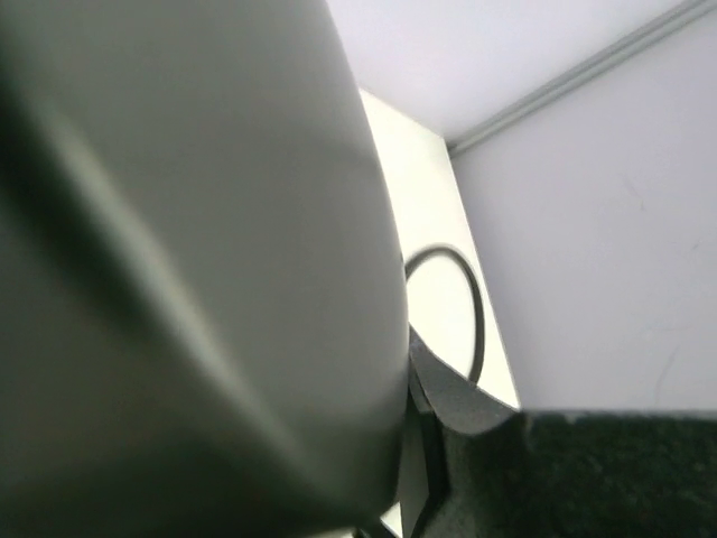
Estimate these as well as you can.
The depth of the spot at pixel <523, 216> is 87 centimeters.
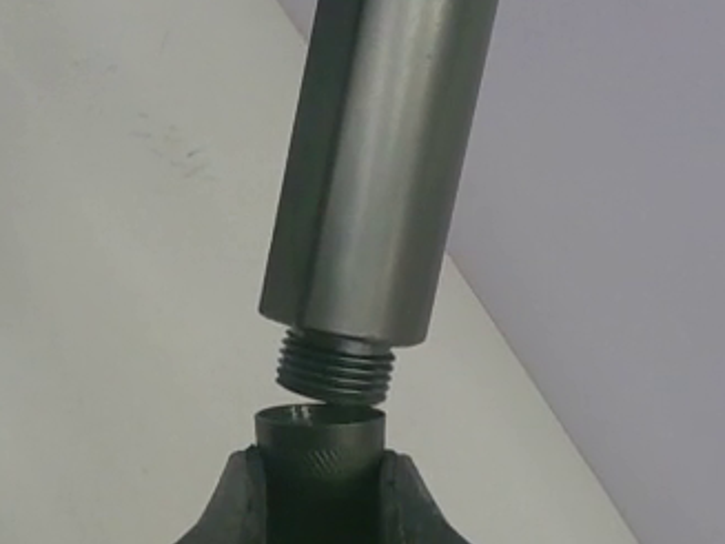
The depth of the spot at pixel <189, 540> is 10 centimeters.
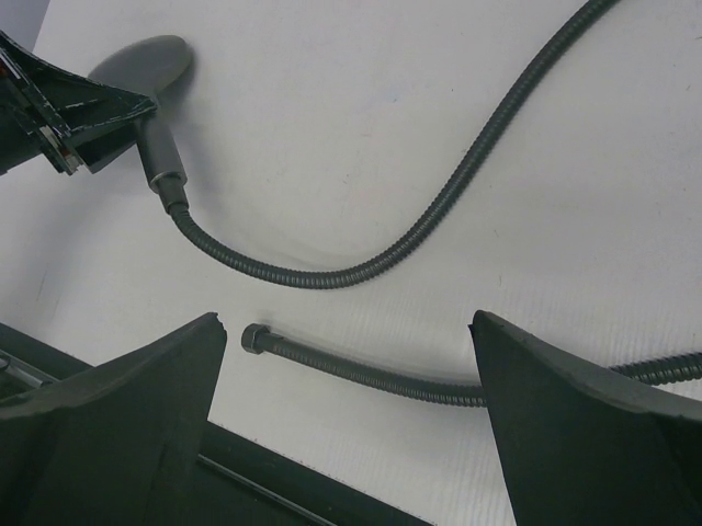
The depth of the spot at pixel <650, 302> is 25 centimeters.
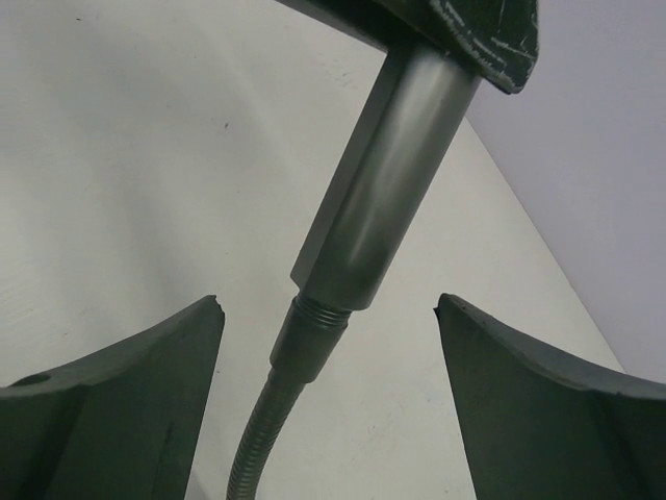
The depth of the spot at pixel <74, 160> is 28 centimeters.
